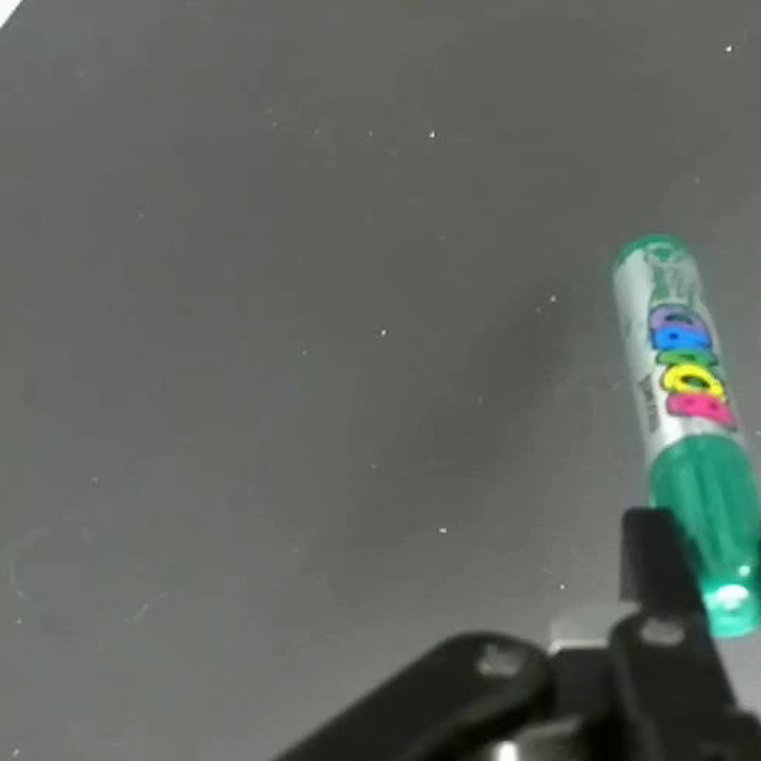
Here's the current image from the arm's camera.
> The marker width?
1.6 cm
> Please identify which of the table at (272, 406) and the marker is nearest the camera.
The marker
